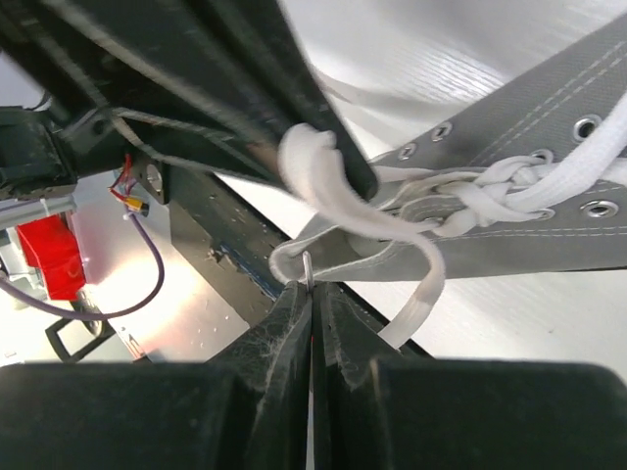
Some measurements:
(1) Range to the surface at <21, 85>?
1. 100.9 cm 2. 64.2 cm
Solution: 2
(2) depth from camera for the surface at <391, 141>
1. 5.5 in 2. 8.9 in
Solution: 2
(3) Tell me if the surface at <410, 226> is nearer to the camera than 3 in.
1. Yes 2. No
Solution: 2
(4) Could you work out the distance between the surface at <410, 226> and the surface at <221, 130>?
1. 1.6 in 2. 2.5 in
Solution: 2
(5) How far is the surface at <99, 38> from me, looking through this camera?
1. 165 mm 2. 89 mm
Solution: 2
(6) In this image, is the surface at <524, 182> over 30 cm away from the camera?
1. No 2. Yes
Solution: 1
